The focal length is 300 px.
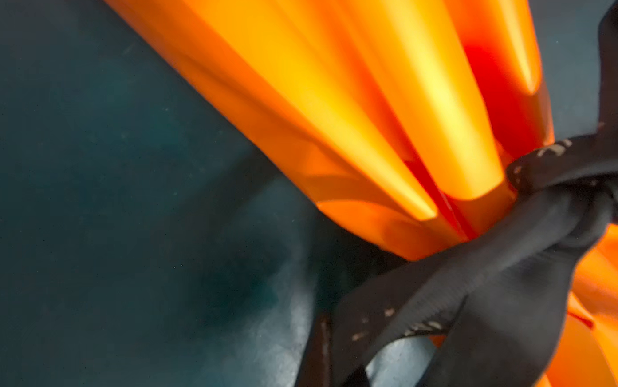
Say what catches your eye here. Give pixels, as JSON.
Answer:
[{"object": "ribbon", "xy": [554, 236]}]

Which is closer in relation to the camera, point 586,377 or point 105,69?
point 586,377

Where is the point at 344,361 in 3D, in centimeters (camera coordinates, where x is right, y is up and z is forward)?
(0.9, -3.7, 7.6)

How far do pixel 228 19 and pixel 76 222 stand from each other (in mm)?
94

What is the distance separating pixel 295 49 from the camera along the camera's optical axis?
68 mm

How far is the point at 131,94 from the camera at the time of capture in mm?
115

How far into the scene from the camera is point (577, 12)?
0.506 ft

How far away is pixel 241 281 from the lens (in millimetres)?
127

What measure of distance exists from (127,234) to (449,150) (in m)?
0.12

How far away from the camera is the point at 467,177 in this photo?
0.08 m

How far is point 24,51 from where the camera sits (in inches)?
4.24

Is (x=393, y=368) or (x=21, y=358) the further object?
(x=393, y=368)

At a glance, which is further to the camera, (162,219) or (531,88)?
(162,219)

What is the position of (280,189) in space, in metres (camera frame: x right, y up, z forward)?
(-0.012, 0.002, 0.128)

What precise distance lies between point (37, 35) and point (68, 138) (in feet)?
0.12

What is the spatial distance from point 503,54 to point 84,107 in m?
0.14

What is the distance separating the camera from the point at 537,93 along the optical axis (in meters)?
0.09

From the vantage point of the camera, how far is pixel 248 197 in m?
0.13
